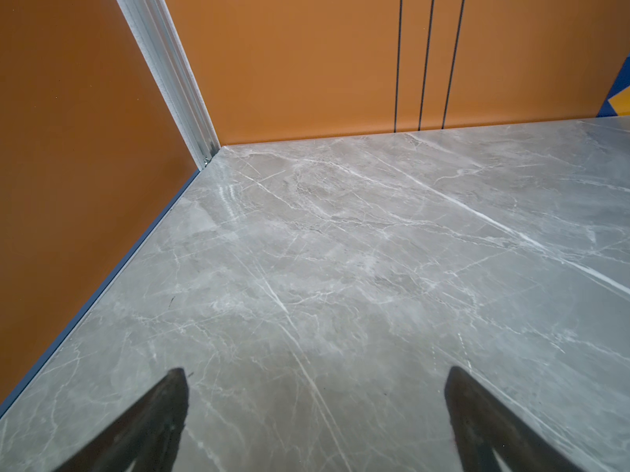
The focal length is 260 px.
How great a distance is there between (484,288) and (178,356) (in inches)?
9.26

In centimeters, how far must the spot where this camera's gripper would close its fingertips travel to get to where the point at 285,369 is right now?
9.7

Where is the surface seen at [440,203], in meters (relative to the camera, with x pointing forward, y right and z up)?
(0.272, 0.130, 0.032)

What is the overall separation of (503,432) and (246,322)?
17.7 centimetres

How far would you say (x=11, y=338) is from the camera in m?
0.237

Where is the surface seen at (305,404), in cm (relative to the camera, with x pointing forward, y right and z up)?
(16.6, -0.6, -9.8)

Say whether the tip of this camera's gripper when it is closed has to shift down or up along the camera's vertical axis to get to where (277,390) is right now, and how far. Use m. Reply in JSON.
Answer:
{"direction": "down", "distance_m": 0.045}

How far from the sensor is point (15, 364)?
0.784 ft

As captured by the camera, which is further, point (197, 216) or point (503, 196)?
point (197, 216)

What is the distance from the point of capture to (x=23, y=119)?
24.4cm

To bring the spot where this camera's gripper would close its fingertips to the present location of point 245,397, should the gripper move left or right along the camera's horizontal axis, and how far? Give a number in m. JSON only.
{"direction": "left", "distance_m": 0.045}

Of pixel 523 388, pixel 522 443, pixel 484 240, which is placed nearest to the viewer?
pixel 522 443

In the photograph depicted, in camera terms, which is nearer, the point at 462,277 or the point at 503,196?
the point at 462,277

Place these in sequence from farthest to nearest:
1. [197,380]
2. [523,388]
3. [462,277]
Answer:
1. [462,277]
2. [197,380]
3. [523,388]

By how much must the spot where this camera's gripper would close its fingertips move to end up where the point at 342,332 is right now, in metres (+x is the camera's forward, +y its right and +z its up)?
(0.099, 0.020, -0.017)

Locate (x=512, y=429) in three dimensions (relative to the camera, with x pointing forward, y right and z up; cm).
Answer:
(6.7, 5.0, -4.6)

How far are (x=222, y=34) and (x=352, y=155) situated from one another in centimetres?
25.2

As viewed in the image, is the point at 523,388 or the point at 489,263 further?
the point at 489,263

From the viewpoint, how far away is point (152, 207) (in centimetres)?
38.9

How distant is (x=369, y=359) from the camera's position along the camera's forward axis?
17.8 centimetres

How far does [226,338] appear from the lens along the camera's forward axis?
204 mm

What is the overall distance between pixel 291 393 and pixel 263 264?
112 mm

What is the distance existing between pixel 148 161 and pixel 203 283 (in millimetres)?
239

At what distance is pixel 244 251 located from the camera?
0.267 metres

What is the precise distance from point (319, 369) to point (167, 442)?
110mm

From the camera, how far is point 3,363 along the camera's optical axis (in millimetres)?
231

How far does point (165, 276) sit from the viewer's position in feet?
0.857
